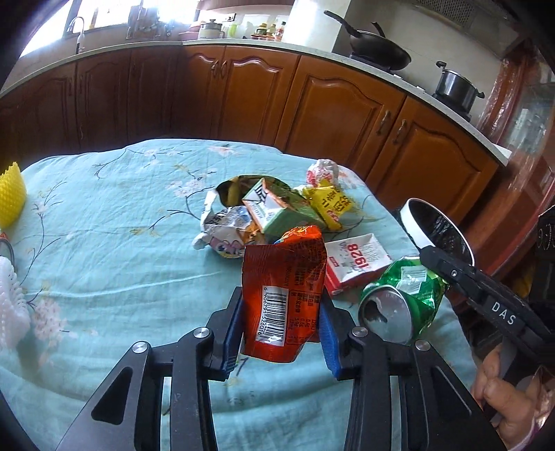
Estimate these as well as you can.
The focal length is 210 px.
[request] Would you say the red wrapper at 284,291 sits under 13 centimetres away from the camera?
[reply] Yes
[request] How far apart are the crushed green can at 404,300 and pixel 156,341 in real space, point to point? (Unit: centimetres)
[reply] 19.1
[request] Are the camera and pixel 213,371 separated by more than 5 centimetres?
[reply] Yes
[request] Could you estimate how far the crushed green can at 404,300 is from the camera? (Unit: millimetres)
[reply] 131
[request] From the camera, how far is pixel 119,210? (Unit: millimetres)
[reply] 214
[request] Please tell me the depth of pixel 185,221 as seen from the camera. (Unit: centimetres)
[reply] 23.4
